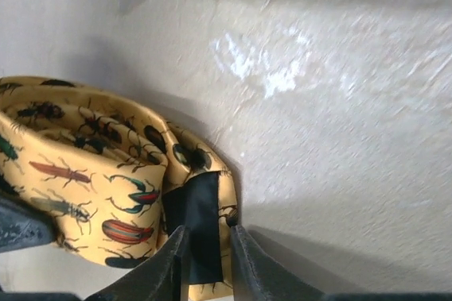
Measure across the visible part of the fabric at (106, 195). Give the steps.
Actual size ≈ 7.8 cm
Opposite edges: (83, 256), (141, 105)
Apparent size = √((141 − 83)² + (256 − 105)²) = 162 px
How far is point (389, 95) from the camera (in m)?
0.102
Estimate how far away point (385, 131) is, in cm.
10.5
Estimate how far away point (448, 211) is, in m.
0.097
